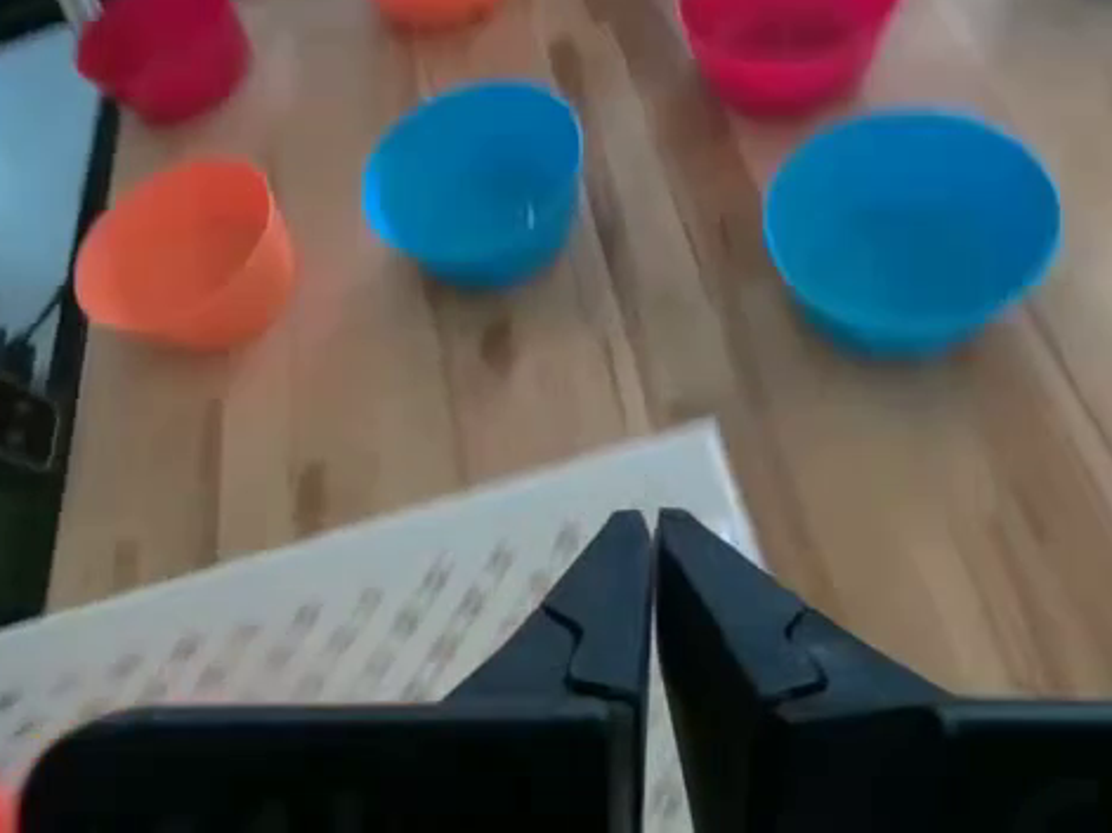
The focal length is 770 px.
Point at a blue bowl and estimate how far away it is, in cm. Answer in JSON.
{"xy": [912, 211], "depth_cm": 37.5}
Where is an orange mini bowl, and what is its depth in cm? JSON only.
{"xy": [182, 263], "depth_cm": 46.1}
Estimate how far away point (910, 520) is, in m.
0.32
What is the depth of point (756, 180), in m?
0.41
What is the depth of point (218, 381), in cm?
42.4
